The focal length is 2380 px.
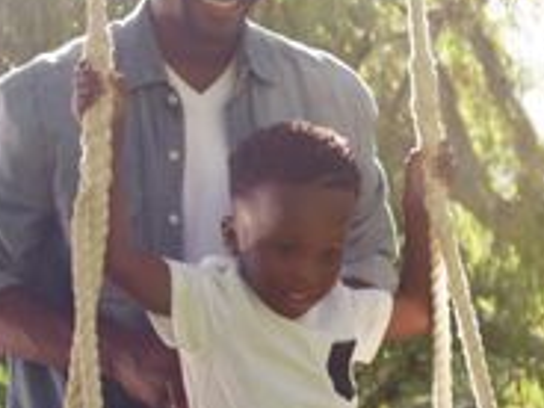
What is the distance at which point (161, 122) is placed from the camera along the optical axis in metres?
2.42

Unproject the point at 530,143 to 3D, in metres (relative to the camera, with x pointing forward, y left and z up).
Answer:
(7.36, -0.80, 0.19)

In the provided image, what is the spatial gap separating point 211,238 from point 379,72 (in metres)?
4.10

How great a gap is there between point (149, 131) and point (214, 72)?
94mm

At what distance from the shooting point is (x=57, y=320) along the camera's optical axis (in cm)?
231

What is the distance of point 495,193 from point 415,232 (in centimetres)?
421

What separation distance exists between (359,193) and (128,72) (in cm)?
30

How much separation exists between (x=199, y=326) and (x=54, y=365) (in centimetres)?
17

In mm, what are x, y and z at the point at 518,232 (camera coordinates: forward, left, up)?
(6304, -655, -75)

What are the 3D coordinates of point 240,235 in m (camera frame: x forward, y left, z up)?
(2.25, 0.03, -0.03)

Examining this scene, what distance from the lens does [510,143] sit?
7.50 meters

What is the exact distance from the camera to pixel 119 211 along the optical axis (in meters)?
2.23

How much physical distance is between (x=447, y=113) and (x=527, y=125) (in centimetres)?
27

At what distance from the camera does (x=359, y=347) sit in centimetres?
235

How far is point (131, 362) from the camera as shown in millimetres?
2316

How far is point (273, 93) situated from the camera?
95.1 inches

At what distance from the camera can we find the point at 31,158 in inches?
94.4

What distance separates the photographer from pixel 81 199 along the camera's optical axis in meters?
2.18
